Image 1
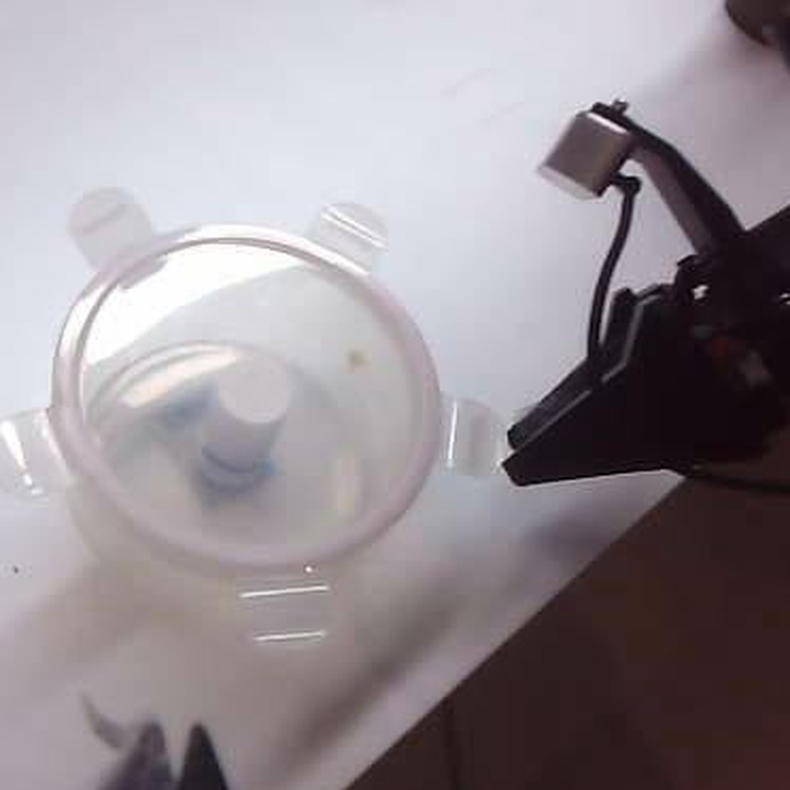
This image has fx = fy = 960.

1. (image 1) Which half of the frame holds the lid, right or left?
left
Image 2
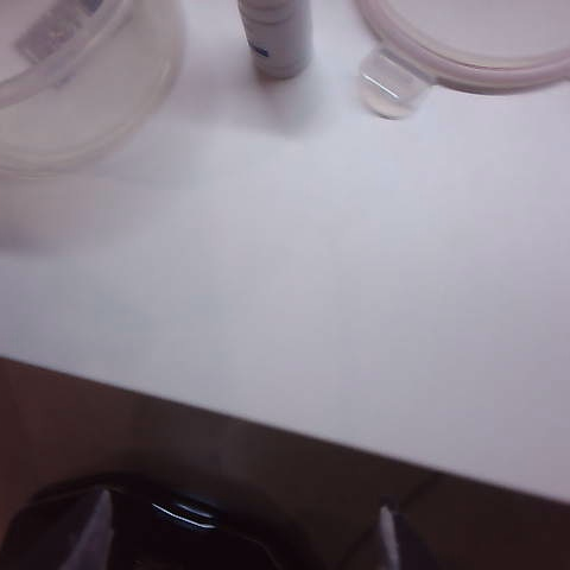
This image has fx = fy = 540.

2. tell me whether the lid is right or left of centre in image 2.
right
